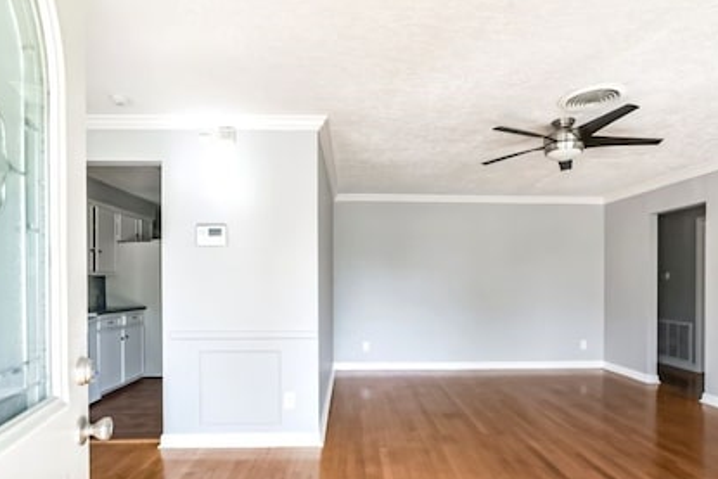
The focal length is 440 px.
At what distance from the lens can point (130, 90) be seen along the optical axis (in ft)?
9.35

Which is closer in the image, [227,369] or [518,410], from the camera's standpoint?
[227,369]

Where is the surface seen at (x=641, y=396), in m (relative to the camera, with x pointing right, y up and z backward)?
(2.96, -1.67, -4.46)

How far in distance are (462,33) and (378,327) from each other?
169 inches

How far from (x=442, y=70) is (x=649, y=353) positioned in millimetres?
4554

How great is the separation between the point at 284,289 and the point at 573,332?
14.9 ft

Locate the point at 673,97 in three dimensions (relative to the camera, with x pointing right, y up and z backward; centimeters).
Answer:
(200, 89, -283)

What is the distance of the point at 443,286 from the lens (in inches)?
234

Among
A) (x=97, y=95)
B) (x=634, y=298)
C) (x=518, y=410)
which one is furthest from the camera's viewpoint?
(x=634, y=298)

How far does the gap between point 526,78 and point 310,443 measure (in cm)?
282

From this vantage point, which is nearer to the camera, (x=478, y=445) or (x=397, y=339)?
(x=478, y=445)

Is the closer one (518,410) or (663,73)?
(663,73)

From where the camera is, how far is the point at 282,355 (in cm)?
321

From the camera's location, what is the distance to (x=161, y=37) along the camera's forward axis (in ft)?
7.30

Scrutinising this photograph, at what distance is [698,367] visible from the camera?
574 cm

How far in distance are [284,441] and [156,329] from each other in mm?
3182

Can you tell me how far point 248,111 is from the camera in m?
3.17

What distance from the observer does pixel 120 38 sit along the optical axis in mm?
2243

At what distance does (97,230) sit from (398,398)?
12.6 ft

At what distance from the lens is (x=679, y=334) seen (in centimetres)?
606

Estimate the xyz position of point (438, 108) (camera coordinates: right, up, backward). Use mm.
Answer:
(539, 870, -3027)

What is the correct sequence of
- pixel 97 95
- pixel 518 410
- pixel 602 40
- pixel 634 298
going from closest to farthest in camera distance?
1. pixel 602 40
2. pixel 97 95
3. pixel 518 410
4. pixel 634 298

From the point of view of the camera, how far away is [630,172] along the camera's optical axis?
4.73 m
